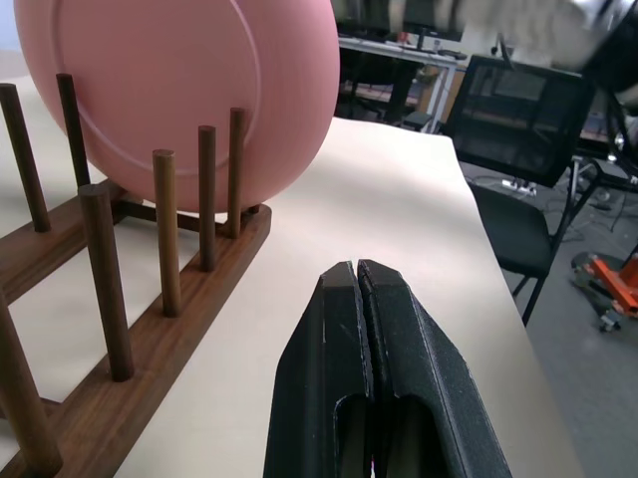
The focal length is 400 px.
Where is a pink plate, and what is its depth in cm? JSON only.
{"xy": [160, 69], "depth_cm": 21.2}
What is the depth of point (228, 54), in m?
0.20
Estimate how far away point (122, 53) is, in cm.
21.2
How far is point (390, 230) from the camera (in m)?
0.33
